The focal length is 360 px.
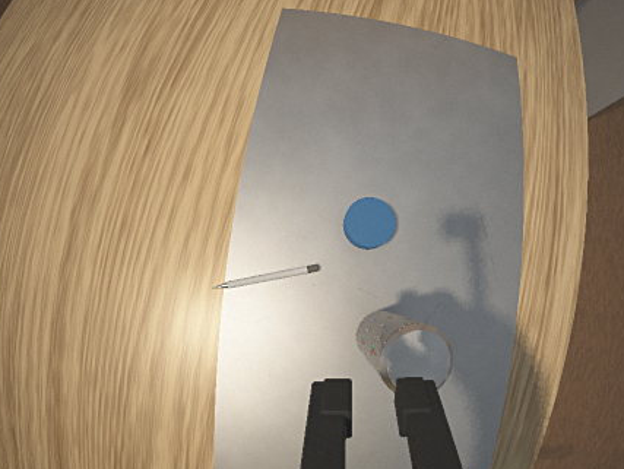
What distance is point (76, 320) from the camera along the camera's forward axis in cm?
35.3

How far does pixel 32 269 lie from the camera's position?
1.186ft

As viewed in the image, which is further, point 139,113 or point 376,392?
point 139,113

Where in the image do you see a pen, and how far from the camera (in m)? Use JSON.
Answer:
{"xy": [269, 276], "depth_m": 0.351}

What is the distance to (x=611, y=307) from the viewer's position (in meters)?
1.185

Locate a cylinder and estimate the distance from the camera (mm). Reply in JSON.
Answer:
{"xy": [368, 222], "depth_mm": 345}

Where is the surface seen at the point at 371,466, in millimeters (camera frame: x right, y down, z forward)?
(60, 253, 330)

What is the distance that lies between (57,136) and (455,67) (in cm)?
52.1

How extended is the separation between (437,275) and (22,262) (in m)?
0.512

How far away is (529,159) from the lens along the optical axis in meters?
0.382

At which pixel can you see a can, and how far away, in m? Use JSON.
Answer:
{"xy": [404, 348], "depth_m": 0.220}

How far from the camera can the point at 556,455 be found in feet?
3.580

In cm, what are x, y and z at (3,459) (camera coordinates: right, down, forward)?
(-48.1, 31.4, 32.1)

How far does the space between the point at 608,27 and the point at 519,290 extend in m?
1.362

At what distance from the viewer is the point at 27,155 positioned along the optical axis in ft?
1.256

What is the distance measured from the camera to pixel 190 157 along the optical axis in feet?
1.245

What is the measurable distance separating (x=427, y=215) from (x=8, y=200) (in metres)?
0.548

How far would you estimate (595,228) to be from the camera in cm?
123.6
